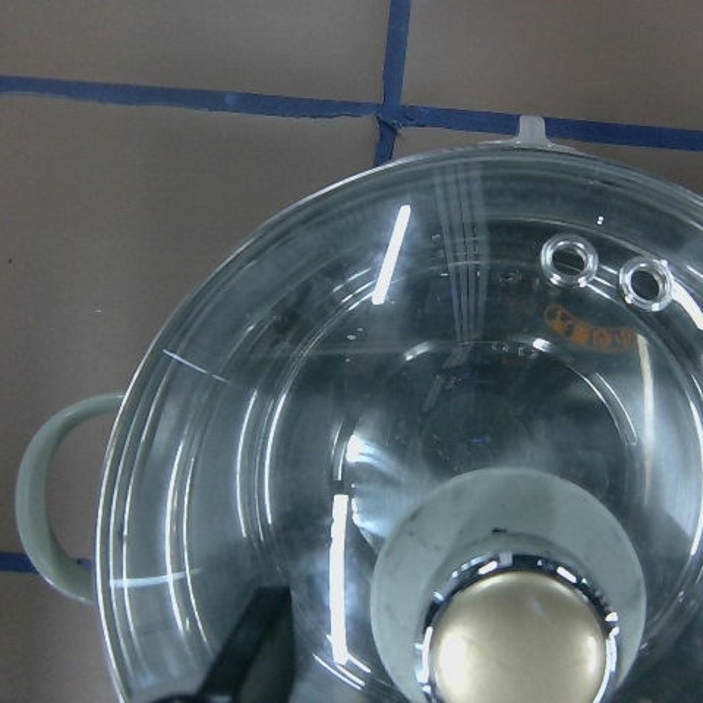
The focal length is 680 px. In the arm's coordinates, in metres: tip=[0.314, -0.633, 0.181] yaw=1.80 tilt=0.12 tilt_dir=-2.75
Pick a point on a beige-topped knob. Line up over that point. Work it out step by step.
Beige-topped knob: pixel (522, 645)
Going straight down, the gripper lands at: (495, 601)
Error right in the image ~ 0.004 m
Error up in the image ~ -0.004 m
Image right, in the arm's axes = (cos(yaw), sin(yaw)) = (cos(1.80), sin(1.80)) = (-0.227, 0.974)
Image up, in the arm's axes = (-sin(yaw), cos(yaw)) = (-0.974, -0.227)
Move = error right * image right + error up * image up = 0.004 * (-0.227, 0.974) + (-0.004) * (-0.974, -0.227) = (0.003, 0.005) m
Goal = tip + move = (0.314, -0.633) + (0.003, 0.005) = (0.317, -0.628) m
Distance to move = sqrt(0.003**2 + 0.005**2) = 0.006 m
Already lined up (within 0.02 m)? 0.006 < 0.02, so yes
